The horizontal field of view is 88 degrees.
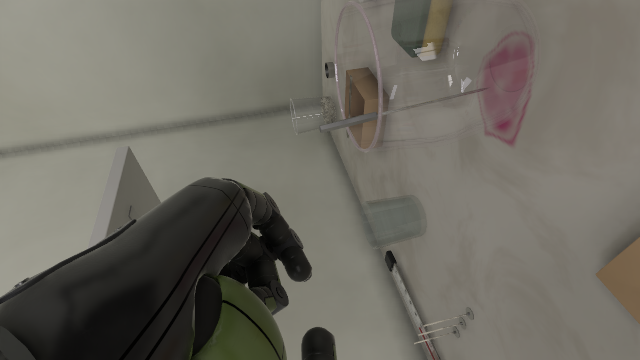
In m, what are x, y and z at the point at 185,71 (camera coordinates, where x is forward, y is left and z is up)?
(0.926, 0.377, 0.304)

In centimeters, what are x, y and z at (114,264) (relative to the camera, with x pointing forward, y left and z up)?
(7.7, 4.8, -2.0)

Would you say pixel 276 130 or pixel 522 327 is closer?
pixel 522 327

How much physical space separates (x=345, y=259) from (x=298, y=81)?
0.592 m

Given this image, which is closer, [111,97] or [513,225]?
[513,225]

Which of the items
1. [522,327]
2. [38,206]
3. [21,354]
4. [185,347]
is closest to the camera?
[21,354]

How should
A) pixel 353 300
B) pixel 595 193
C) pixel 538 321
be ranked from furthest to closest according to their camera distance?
pixel 353 300 > pixel 538 321 > pixel 595 193

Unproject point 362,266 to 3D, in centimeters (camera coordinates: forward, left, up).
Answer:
(68.5, -8.8, -17.9)

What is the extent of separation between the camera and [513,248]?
0.299 meters

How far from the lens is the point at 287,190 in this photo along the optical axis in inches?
33.01

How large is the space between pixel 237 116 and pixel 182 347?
104.5 centimetres

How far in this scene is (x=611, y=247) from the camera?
0.210 meters

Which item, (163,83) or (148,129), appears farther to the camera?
(148,129)

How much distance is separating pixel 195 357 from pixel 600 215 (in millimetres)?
250

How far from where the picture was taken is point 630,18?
0.580 feet

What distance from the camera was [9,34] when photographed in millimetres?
770

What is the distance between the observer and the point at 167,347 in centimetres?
7.2

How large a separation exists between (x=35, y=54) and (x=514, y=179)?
1.059 m

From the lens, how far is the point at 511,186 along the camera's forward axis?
0.287 m

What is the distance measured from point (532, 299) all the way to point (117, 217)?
539mm

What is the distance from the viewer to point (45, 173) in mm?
902

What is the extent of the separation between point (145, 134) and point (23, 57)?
0.322 m

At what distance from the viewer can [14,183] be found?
34.57 inches
